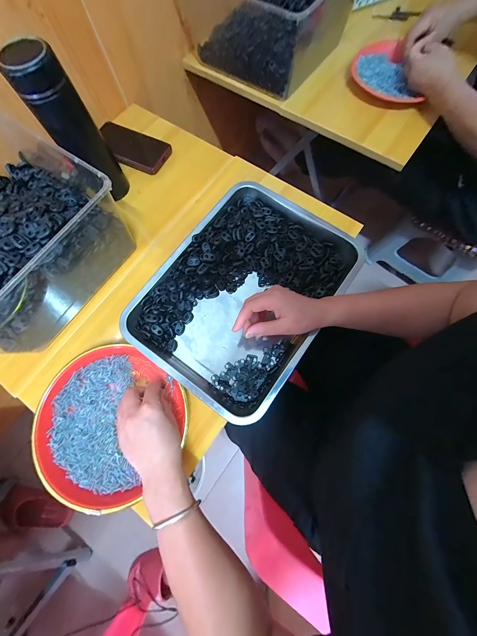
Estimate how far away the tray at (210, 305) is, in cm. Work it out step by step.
Endpoints: (312, 214), (180, 383)
Real span ≈ 34.6 cm
Span in pixels = √((312 - 180)² + (383 - 214)²) = 214 px
Focal length ≈ 240 px
Depth = focal length · real span / span in pixels = 240 · 34.6 / 214 = 38.8 cm
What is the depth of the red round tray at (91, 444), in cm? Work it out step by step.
Endpoints: (154, 363), (52, 496)
Real span ≈ 25.2 cm
Span in pixels = √((154 - 52)² + (496 - 363)²) = 168 px
Depth = focal length · real span / span in pixels = 240 · 25.2 / 168 = 36.0 cm
